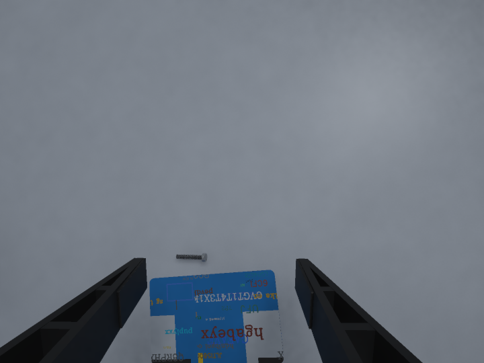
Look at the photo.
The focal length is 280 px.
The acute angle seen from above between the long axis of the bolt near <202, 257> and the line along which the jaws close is 0 deg.
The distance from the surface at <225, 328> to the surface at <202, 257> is 4.6 cm.
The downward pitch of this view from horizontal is 75 deg.
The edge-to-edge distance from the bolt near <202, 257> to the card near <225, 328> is 0.8 cm.
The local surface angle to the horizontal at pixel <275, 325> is 0 deg.
